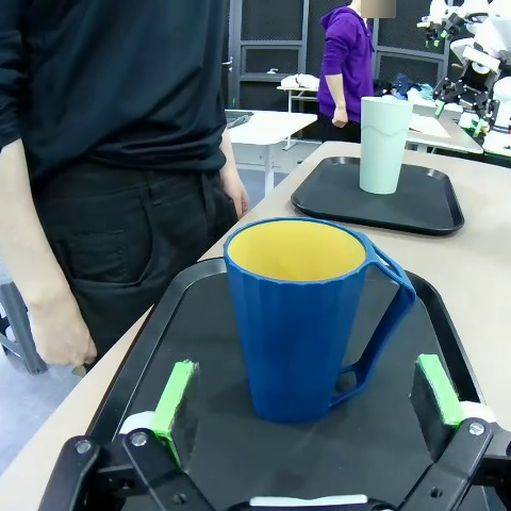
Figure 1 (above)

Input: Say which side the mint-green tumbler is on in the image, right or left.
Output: right
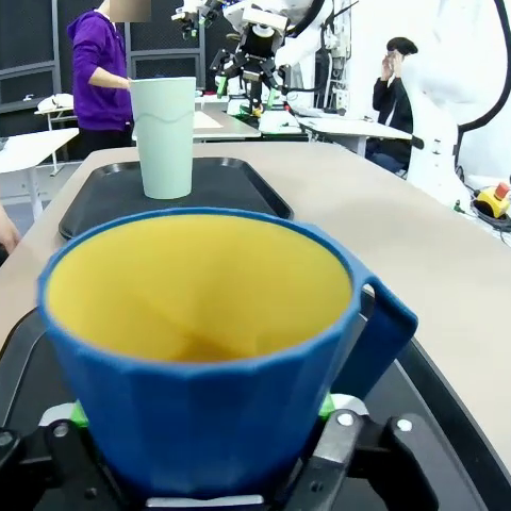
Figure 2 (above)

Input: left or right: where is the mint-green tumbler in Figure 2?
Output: left
